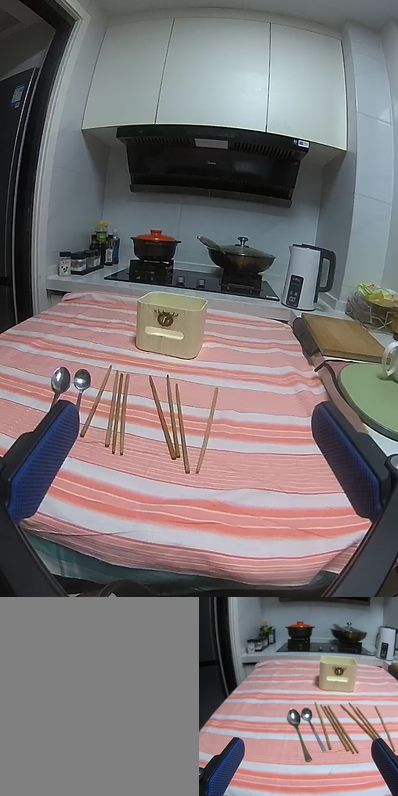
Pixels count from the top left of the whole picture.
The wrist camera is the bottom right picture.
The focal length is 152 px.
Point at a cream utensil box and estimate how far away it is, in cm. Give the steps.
Pixel: (338, 677)
Opposite edges: (319, 672), (355, 675)
Apparent size = √((355 - 319)² + (675 - 672)²) = 36 px
Actual size ≈ 15.6 cm
Depth = focal length × actual size / apparent size = 152 × 15.6 / 36 = 65.9 cm
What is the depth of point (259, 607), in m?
1.228
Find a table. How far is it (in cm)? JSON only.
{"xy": [259, 769], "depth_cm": 31.1}
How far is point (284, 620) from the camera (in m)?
1.404
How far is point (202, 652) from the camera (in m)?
0.941
